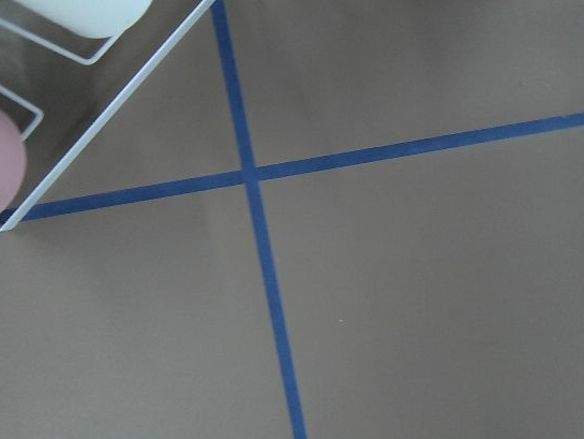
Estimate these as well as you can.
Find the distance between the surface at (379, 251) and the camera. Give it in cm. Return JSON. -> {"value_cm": 36.4}
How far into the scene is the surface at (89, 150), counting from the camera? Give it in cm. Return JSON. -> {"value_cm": 36.0}
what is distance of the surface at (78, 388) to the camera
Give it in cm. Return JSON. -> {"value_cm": 37.1}
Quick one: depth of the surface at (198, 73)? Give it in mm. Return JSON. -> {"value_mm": 356}
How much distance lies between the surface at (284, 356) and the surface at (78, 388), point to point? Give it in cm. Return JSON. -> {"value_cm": 15.3}
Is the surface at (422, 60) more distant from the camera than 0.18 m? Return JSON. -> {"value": true}
